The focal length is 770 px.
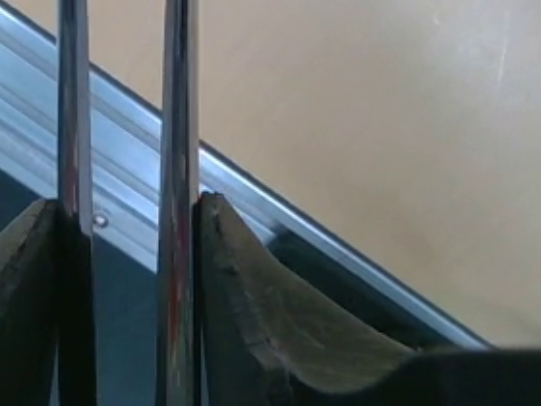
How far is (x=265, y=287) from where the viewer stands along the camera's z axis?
9.9 centimetres

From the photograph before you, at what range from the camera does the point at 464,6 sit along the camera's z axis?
0.330 metres

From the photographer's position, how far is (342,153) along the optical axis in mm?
383

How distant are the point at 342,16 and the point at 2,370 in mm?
277

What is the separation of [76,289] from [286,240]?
0.973ft

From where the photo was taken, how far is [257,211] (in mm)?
411

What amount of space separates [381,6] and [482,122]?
7.4 cm

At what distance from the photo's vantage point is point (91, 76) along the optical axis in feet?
1.210

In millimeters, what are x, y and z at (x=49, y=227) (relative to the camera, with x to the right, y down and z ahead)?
(-37, 4, 124)

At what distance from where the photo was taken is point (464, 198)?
1.280ft

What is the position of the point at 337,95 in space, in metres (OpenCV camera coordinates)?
(0.031, -0.051, 0.363)

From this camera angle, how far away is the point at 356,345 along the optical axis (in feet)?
0.264

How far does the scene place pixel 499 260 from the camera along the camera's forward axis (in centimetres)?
41.1

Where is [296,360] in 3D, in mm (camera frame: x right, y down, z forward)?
(2, 15, 75)

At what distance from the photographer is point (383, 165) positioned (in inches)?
15.12

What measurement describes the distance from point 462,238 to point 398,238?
31mm
